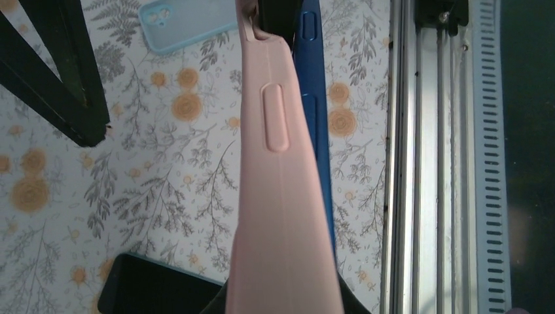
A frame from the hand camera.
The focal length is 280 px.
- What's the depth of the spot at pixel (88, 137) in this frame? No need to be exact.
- 10 cm
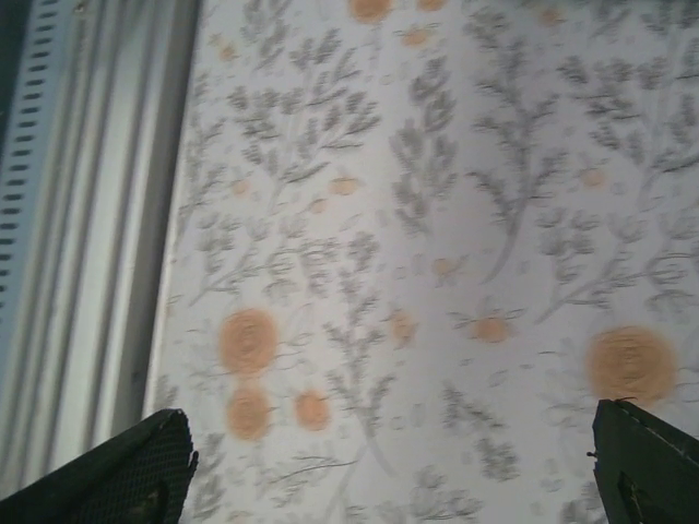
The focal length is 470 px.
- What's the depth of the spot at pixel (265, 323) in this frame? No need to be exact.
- 28 cm
